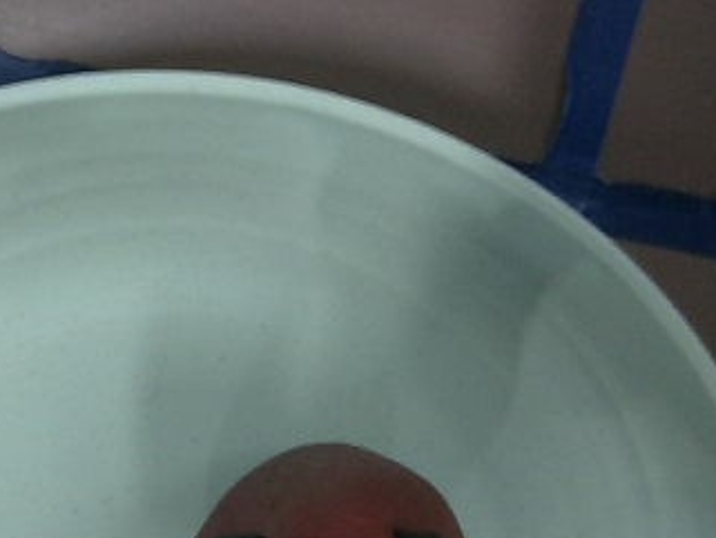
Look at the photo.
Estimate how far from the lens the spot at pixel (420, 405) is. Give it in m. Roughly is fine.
0.18 m.

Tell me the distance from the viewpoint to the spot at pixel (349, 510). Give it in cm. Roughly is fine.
I'd say 15 cm.

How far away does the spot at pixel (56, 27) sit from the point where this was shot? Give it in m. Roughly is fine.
That's 0.16 m.

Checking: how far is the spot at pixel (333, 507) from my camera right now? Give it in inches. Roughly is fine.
Depth: 6 in.

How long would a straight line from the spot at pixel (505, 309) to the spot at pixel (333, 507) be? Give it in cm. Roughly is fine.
~4 cm

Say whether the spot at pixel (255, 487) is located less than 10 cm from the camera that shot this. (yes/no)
No

